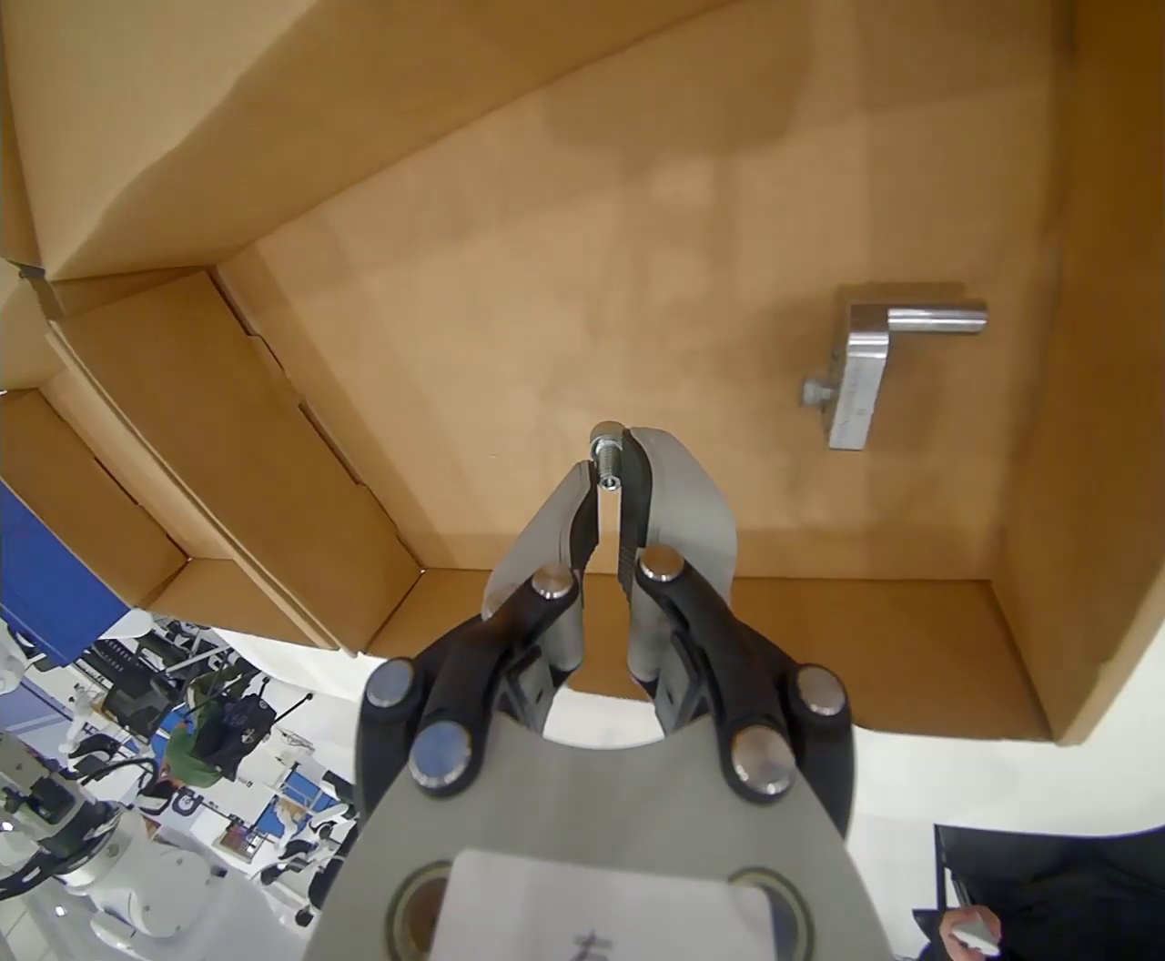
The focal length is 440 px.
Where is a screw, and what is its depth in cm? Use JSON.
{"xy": [608, 435], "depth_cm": 12.5}
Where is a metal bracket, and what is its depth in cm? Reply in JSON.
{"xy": [847, 395], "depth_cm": 12.3}
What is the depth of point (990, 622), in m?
0.157
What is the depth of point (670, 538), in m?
0.102
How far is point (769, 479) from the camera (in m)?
0.171
